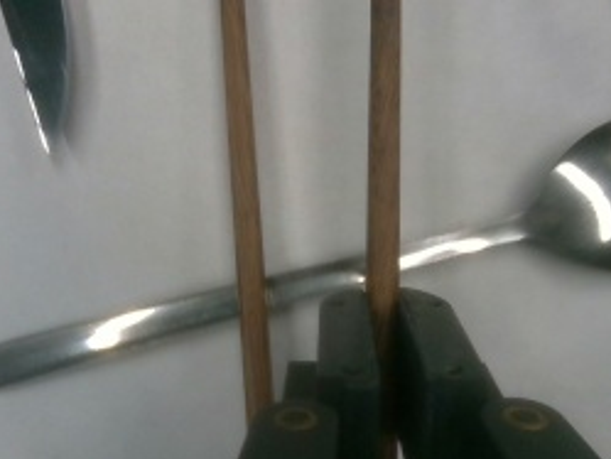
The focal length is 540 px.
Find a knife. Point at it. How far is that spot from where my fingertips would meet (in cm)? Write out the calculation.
Where the fingertips would meet: at (375, 325), depth ≈ 11.2 cm
Knife: at (35, 30), depth ≈ 12.2 cm
Ahead = object depth - fingertip depth = 12.2 - 11.2 = 1.0 cm
Right of the fingertips ≈ -7.7 cm
Down from the fingertips ≈ -6.7 cm
Total distance = √(ahead² + right² + down²) = √(1.0² + (-7.7)² + (-6.7)²) = 10.3 cm
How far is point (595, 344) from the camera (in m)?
0.131
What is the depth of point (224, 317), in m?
0.126
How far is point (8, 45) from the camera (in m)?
0.124
